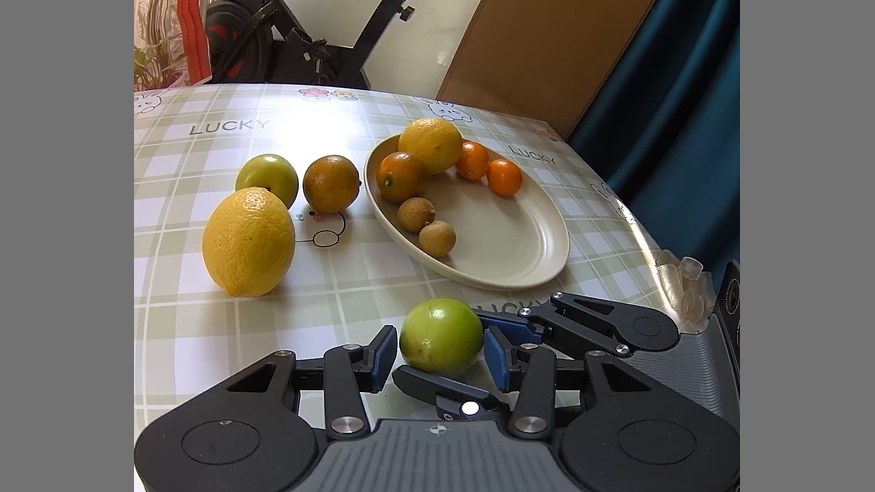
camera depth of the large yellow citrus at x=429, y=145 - 25.3 cm
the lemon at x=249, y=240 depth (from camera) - 12.9 cm
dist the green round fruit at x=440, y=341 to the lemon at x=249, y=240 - 10.2 cm
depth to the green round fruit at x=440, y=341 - 13.6 cm
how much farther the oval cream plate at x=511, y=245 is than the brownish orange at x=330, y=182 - 7.1 cm
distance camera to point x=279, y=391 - 6.8 cm
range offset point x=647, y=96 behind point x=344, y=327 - 30.5 cm
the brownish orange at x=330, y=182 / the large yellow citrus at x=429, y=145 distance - 9.4 cm
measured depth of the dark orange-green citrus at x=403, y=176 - 22.4 cm
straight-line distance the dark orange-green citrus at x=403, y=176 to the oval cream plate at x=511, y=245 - 11.3 cm
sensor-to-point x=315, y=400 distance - 13.7 cm
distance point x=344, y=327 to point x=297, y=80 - 106.4 cm
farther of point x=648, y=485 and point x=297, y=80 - Point x=297, y=80
